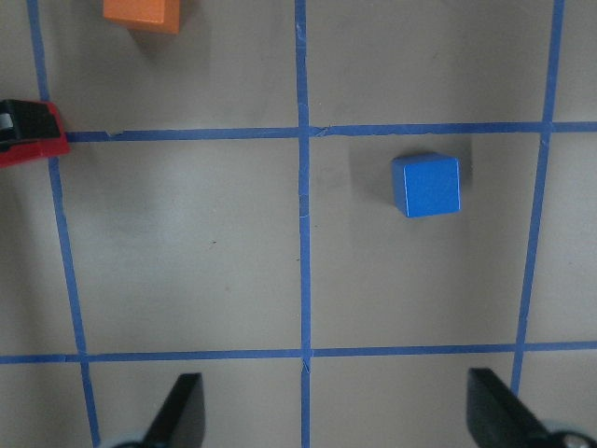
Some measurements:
Checking: how far is pixel x=291, y=83 from my camera right now?
[1] 0.41m
[2] 0.27m
Answer:
[1] 0.41m
What depth does the camera see pixel x=404, y=25 at?
[1] 0.40m
[2] 0.13m
[3] 0.68m
[4] 0.23m
Answer:
[1] 0.40m
What is the depth value of pixel x=387, y=69?
[1] 0.64m
[2] 0.26m
[3] 0.41m
Answer:
[3] 0.41m
Give me the depth of pixel x=294, y=298.
[1] 0.76m
[2] 0.47m
[3] 0.28m
[4] 0.17m
Answer:
[2] 0.47m
Give me the depth of pixel x=475, y=145.
[1] 0.77m
[2] 0.43m
[3] 0.23m
Answer:
[2] 0.43m
Would you say pixel x=375, y=175 sits under 0.2m away from the camera?
[1] No
[2] Yes
Answer:
[1] No
Taking depth into account, what's the distance between pixel x=387, y=69 and pixel x=294, y=298?
[1] 0.35m
[2] 0.25m
Answer:
[2] 0.25m
So how far away from us is pixel x=361, y=136 in this picture?
[1] 1.67m
[2] 0.84m
[3] 0.42m
Answer:
[3] 0.42m
